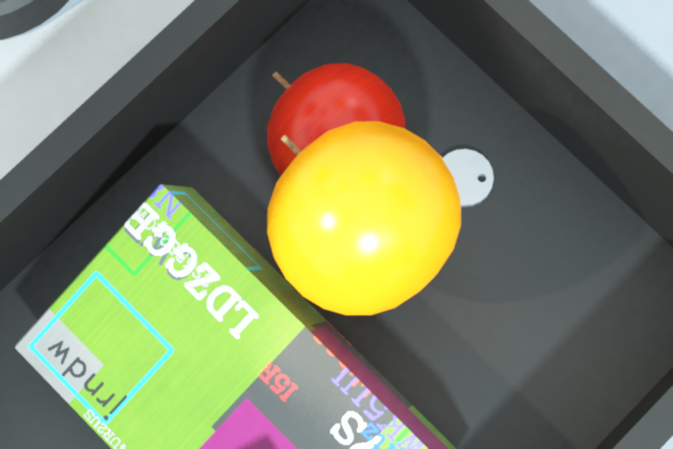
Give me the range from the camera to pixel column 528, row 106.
677 mm
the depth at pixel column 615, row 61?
692 mm
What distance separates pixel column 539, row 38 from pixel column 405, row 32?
93 mm
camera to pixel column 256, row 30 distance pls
668 mm
